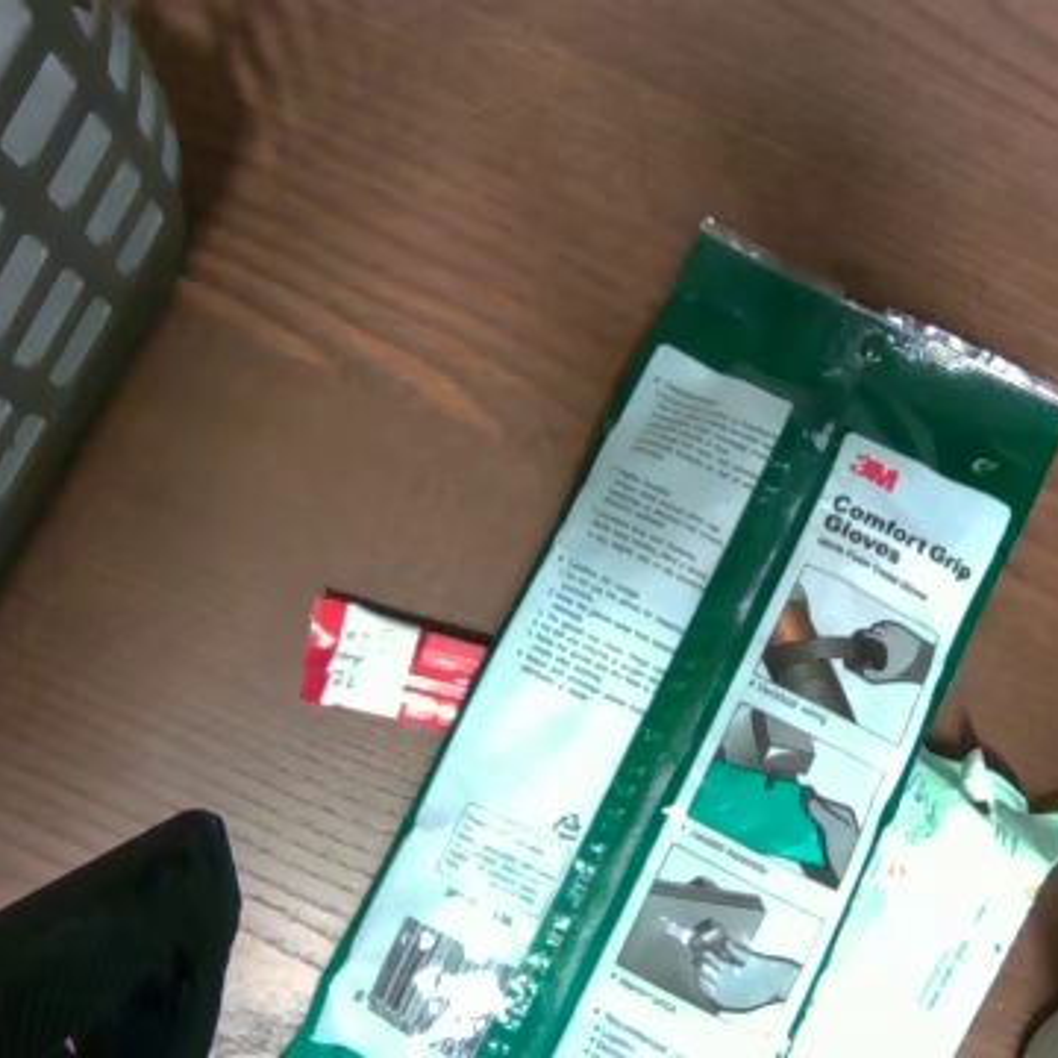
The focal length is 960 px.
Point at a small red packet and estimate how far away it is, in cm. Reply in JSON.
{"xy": [395, 665], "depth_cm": 30.4}
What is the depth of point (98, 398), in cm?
29.4
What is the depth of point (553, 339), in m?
0.33
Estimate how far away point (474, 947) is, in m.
0.28
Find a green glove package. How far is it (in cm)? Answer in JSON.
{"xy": [603, 912], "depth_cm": 28.4}
